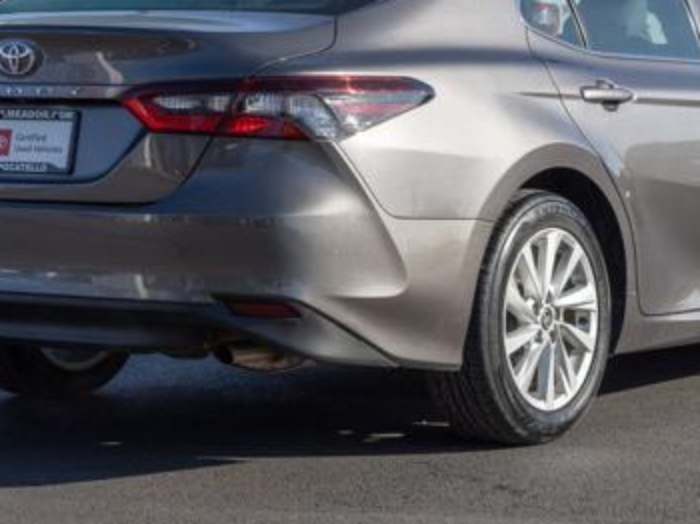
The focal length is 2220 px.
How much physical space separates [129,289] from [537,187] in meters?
1.36

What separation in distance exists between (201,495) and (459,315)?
2.89ft

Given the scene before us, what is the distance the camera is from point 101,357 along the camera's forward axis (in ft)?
25.6

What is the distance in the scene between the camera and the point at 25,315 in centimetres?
620

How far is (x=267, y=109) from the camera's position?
593 centimetres

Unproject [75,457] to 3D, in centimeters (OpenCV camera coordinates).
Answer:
(-81, 58, 661)

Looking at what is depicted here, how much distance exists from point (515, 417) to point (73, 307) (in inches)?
53.2

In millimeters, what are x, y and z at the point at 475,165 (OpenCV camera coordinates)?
(353, -274, 6258)

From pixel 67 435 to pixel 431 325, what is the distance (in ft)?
4.66

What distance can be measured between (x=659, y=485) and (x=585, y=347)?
2.45ft

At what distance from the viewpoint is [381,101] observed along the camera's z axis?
6.06m

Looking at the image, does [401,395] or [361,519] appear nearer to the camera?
[361,519]

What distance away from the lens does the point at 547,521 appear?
5.68 metres

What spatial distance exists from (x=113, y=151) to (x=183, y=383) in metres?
2.02

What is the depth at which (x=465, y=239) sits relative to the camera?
246 inches

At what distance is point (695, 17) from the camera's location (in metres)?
7.45

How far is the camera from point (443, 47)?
250 inches

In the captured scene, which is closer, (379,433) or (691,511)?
(691,511)

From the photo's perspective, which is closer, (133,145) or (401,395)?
(133,145)

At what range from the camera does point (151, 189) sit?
6.00 meters

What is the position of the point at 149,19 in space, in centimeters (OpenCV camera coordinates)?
(-57, -69, 628)
